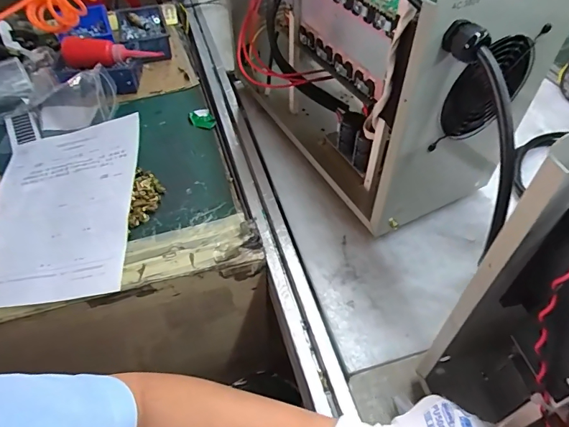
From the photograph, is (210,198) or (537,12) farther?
(210,198)

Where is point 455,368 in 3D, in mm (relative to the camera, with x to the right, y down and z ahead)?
(175, 159, 414)

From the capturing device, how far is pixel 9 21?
88.8 cm

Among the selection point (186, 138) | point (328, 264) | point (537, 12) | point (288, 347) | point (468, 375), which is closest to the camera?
point (537, 12)

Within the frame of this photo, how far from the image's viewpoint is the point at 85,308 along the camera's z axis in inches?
19.06

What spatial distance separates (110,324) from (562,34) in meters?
0.612

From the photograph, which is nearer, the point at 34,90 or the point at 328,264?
the point at 328,264

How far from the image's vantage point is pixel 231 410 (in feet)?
1.090

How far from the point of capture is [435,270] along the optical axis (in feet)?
1.691

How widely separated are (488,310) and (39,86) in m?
0.772

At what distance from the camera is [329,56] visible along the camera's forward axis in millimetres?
543

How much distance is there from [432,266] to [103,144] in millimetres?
504

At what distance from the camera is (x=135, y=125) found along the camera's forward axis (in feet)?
2.034

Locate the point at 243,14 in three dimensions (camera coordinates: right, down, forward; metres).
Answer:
(-0.071, -0.344, 0.698)

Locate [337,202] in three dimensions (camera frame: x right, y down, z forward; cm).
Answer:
(7.6, -1.6, 57.9)

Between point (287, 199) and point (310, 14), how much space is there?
272 millimetres

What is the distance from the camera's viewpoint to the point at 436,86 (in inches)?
14.76

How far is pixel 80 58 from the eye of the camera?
0.730 m

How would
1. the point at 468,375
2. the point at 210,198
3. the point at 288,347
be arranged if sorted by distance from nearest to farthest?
the point at 468,375 < the point at 288,347 < the point at 210,198

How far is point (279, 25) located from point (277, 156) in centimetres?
20.9

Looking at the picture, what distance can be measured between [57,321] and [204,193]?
0.242m

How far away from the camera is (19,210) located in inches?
22.58

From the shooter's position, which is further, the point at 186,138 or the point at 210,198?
the point at 186,138
